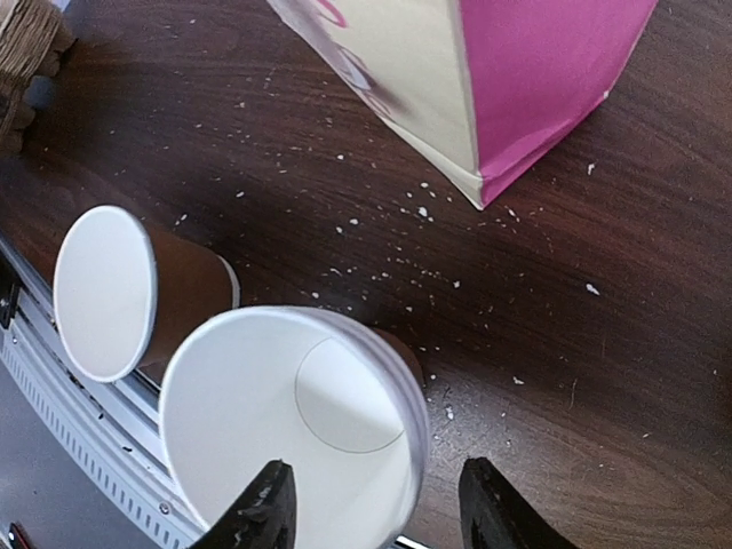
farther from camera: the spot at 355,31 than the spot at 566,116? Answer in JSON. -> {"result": false}
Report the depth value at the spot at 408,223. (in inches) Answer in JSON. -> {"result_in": 8}
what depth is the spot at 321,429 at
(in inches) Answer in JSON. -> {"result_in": 7}
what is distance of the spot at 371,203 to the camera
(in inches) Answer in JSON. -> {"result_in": 9}
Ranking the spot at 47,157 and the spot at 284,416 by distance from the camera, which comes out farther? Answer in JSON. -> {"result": "spot at 47,157"}
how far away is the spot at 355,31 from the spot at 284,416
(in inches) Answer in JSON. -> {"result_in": 6}
